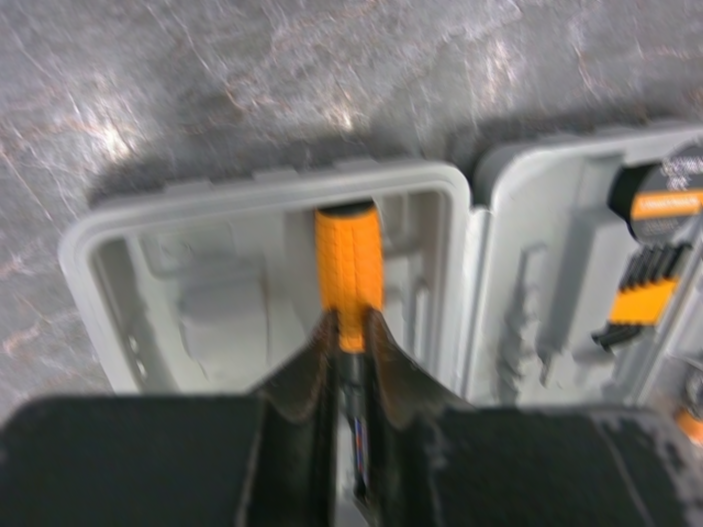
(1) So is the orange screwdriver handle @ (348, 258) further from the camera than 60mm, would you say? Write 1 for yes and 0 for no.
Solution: 1
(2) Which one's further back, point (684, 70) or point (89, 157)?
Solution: Point (684, 70).
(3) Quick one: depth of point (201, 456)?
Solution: 31mm.
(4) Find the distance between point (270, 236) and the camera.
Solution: 151mm.
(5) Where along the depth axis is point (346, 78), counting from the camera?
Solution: 133mm.
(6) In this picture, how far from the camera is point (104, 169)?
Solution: 125mm.
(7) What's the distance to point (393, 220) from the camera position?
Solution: 158mm.
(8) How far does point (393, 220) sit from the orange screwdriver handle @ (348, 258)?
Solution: 30mm.
